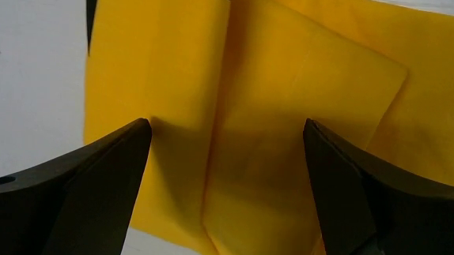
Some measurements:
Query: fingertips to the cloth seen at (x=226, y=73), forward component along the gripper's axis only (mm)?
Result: 17
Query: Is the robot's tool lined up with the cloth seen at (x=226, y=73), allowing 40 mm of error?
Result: yep
